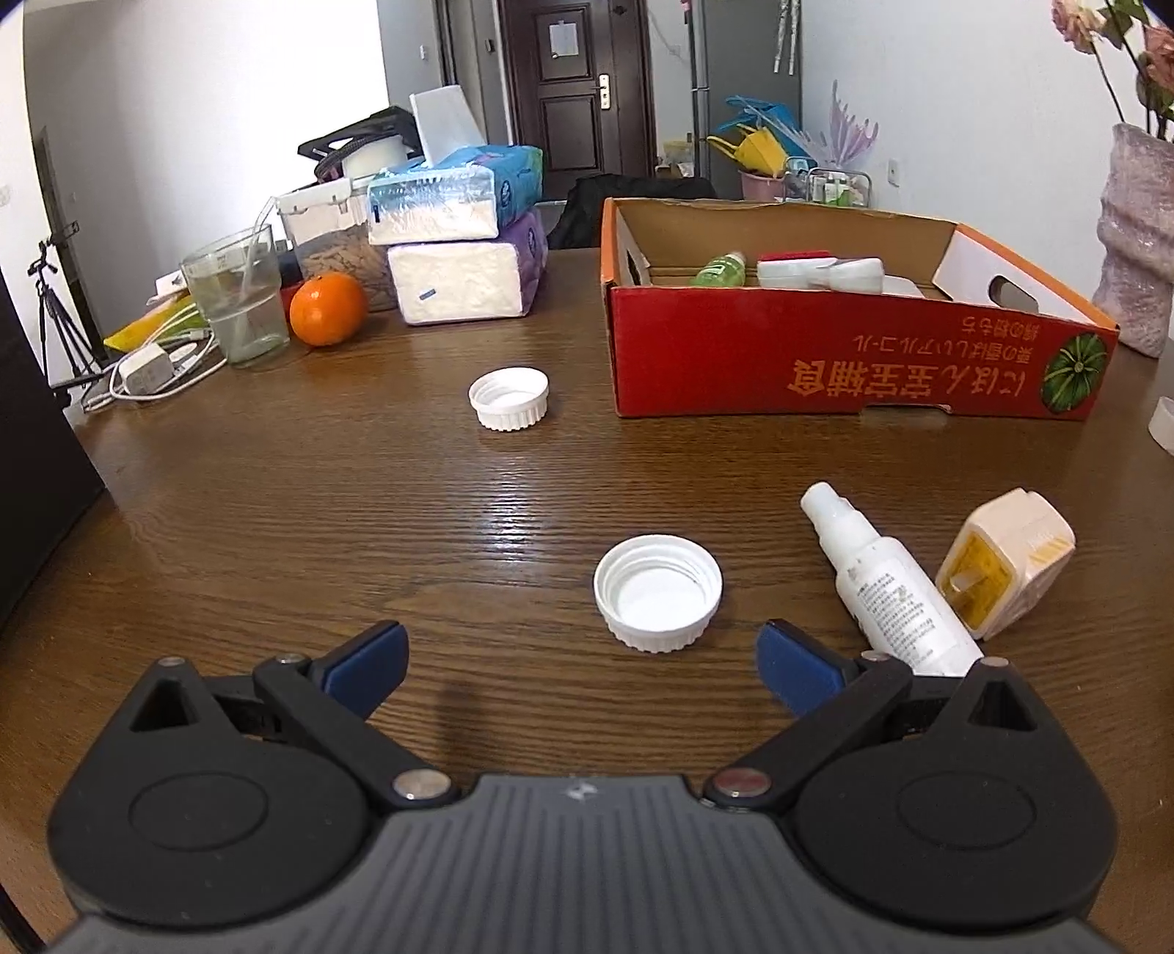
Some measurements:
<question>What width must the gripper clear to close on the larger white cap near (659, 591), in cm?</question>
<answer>~4 centimeters.</answer>
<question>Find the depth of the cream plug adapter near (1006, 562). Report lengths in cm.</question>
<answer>~14 centimeters.</answer>
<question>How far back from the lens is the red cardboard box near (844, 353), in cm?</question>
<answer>~24 centimeters.</answer>
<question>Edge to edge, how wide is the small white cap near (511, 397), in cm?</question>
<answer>~4 centimeters.</answer>
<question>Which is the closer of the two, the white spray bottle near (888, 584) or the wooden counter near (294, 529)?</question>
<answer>The white spray bottle.</answer>
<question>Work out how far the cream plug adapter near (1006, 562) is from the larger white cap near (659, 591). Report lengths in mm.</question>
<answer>~119 millimeters.</answer>
